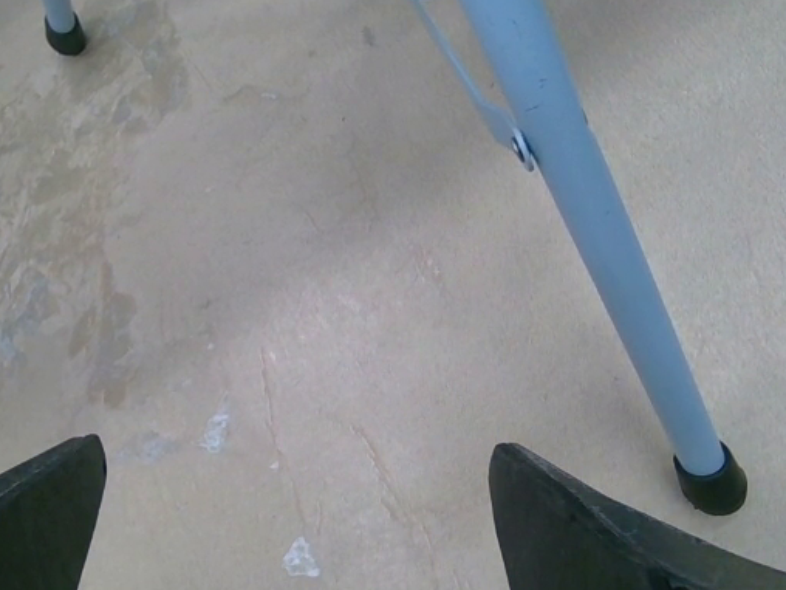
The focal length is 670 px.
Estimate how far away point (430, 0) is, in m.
0.29
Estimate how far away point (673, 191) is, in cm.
24.8
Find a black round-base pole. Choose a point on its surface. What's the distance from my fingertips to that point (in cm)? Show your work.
Where the fingertips would meet: pixel (295, 452), depth ≈ 14.8 cm
Black round-base pole: pixel (718, 490), depth ≈ 21.4 cm
Ahead = object depth - fingertip depth = 21.4 - 14.8 = 6.6 cm
Right of the fingertips ≈ 13.3 cm
Down from the fingertips ≈ 2.3 cm
Distance = sqrt(ahead^2 + right^2 + down^2) = sqrt(6.6^2 + 13.3^2 + 2.3^2) = 15.0 cm
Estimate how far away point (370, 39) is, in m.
0.30
